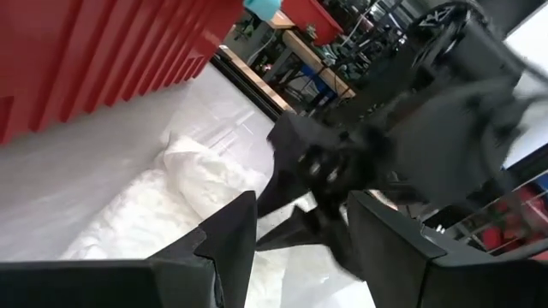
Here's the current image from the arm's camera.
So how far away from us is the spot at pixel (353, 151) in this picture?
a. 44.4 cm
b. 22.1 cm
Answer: b
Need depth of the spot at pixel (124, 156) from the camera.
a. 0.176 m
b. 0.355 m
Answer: b
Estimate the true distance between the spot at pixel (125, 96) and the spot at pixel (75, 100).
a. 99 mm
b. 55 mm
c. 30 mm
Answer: a
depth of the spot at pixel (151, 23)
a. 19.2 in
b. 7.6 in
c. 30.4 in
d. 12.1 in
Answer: d
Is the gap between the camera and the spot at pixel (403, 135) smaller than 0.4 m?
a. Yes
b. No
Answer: a
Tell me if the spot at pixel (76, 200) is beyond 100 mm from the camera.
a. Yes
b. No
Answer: a
